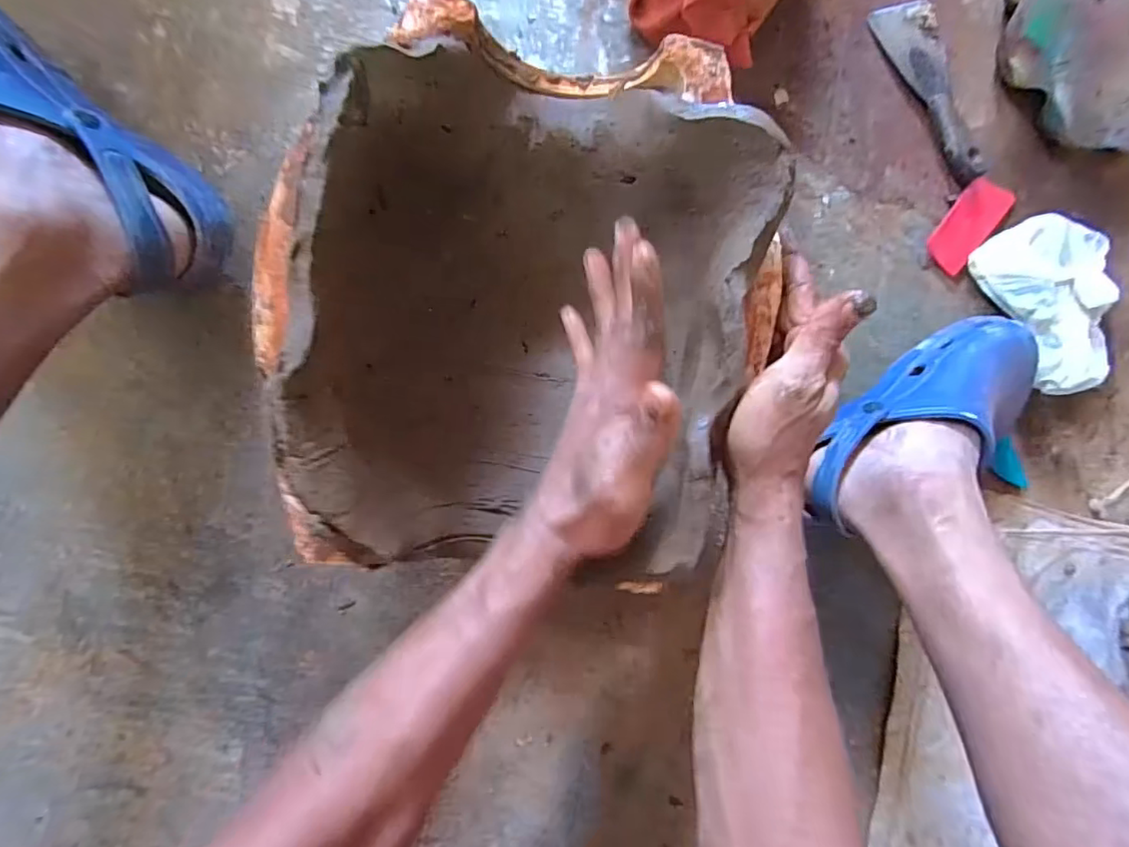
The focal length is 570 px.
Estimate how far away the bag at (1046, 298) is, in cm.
53.3
